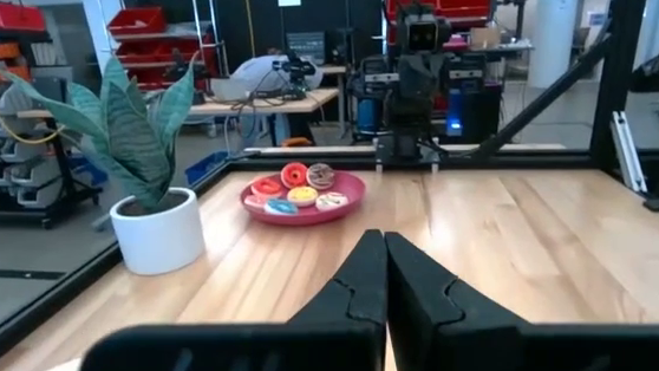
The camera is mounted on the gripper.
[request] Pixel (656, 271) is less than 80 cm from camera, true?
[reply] yes
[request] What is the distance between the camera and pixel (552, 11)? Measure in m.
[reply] 3.718 m
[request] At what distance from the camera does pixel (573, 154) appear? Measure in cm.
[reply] 71.9 cm
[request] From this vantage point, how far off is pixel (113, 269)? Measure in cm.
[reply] 47.4 cm
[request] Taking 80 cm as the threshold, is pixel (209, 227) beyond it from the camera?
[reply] no
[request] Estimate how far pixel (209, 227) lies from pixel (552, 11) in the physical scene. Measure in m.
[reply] 4.374 m
